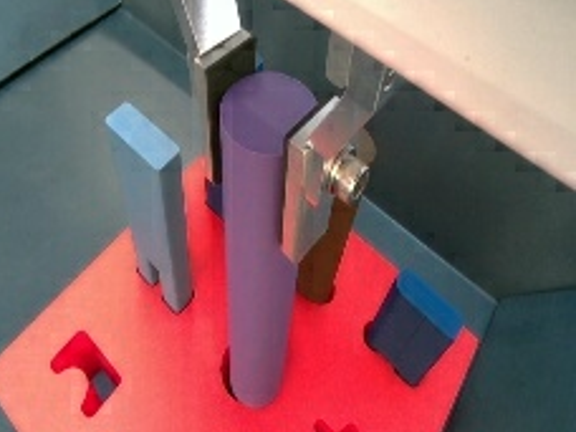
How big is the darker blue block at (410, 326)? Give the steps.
Actual span ~ 4.6 cm
Edges: (385, 356), (436, 297)
Apparent span = sqrt((436 - 385)**2 + (356 - 297)**2) = 78 px
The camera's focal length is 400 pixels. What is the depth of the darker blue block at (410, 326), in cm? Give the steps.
Distance = focal length * actual span / apparent span = 400 * 4.6 / 78 = 23.6 cm
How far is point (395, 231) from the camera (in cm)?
36.8
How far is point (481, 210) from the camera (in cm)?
31.1
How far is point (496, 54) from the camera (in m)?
0.059
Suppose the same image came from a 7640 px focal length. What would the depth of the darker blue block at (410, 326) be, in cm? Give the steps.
Distance = focal length * actual span / apparent span = 7640 * 4.6 / 78 = 450.6 cm
